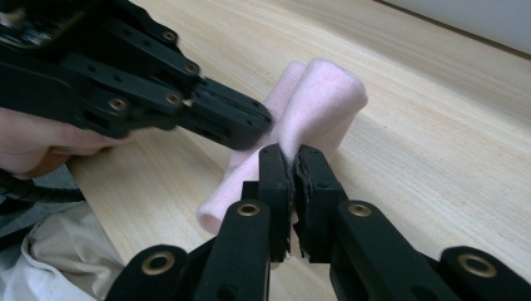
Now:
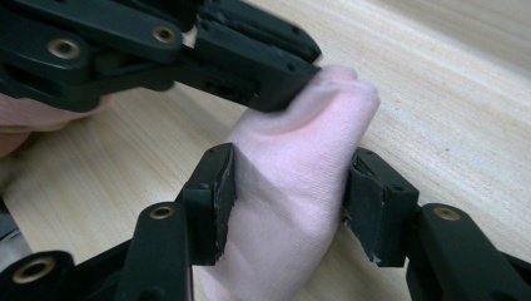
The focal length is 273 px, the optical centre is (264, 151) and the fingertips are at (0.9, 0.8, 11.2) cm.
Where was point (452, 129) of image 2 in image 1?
[389, 114]
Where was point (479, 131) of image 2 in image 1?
[405, 114]
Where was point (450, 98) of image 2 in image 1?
[388, 95]
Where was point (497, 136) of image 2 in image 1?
[418, 118]
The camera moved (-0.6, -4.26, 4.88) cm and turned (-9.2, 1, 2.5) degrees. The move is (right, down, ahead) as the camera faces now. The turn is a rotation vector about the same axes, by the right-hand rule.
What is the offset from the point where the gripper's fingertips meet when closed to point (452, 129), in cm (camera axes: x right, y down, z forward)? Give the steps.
Match in image 1: (389, 114)
Lens distortion: small
Corrected for the turn = (389, 114) rotated by (9.2, -1, -2.5) degrees = (385, 63)
Parallax in x = 385 - 452 = -67 px
Pixels from centre = 385 - 264 = 121 px
Depth = (focal length * move right - pixels from centre * move ahead) / parallax = (273 * (-0.6) - 121 * 4.88) / (-67) = (-163.8 - 590.48) / (-67) = -754.28 / (-67) = 11.3 cm
Right of the camera = (x - centre x) * depth / focal length = (452 - 264) * 11.3 / 273 = 7.8 cm
Down from the camera = (y - centre y) * depth / focal length = (129 - 151) * 11.3 / 273 = -0.9 cm
Offset = (right, down, depth) - fingertips = (7.8, -0.9, 11.3) - (0.9, 0.8, 11.2) = (6.9, -1.7, 0.1) cm
Between the fingers? no
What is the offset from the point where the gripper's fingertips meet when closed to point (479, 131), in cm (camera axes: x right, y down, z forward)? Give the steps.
Match in image 1: (405, 114)
Lens distortion: small
Corrected for the turn = (405, 114) rotated by (9.2, -1, -2.5) degrees = (401, 62)
Parallax in x = 401 - 479 = -78 px
Pixels from centre = 401 - 264 = 137 px
Depth = (focal length * move right - pixels from centre * move ahead) / parallax = (273 * (-0.6) - 137 * 4.88) / (-78) = (-163.8 - 668.56) / (-78) = -832.36 / (-78) = 10.7 cm
Right of the camera = (x - centre x) * depth / focal length = (479 - 264) * 10.7 / 273 = 8.4 cm
Down from the camera = (y - centre y) * depth / focal length = (131 - 151) * 10.7 / 273 = -0.8 cm
Offset = (right, down, depth) - fingertips = (8.4, -0.8, 10.7) - (0.9, 0.8, 11.2) = (7.5, -1.6, -0.5) cm
Between the fingers? no
